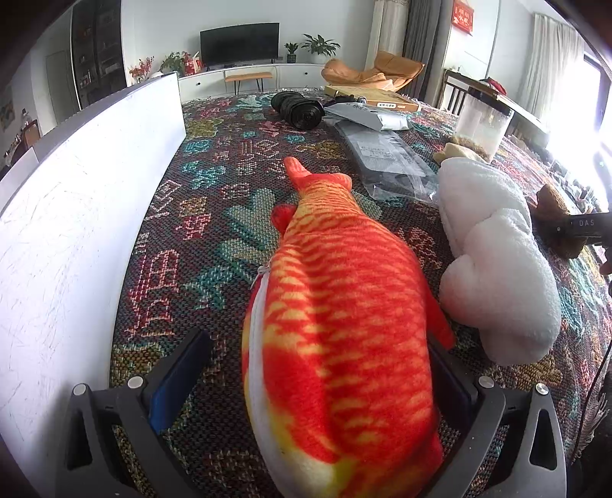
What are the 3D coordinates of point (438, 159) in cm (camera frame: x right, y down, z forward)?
(16.6, -13.3, 25.0)

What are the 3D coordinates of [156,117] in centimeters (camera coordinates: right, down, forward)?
(-15.2, -14.5, 16.4)

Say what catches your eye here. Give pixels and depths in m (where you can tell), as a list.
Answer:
- plastic-wrapped dark package [386, 161]: 0.209 m
- grey pouch [367, 115]: 0.244 m
- black roll [298, 109]: 0.251 m
- white board [77, 215]
- white plush [493, 245]: 0.092 m
- orange-red plush fish [344, 307]

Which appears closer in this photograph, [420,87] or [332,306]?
[332,306]

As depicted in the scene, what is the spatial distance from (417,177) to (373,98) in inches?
11.92

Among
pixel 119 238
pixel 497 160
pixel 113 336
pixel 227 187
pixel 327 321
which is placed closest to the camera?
pixel 327 321

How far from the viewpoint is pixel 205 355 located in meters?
0.098

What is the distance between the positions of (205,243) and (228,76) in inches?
107.05

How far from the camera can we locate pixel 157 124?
17.0 cm

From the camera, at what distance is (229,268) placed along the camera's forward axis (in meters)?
0.137

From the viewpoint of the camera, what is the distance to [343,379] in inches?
2.56

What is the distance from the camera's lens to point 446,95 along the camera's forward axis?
1650mm

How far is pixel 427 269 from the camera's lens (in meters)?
0.148

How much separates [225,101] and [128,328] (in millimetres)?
460

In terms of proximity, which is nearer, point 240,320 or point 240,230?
point 240,320

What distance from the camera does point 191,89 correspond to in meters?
1.825

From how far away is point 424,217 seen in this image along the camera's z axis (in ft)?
0.598
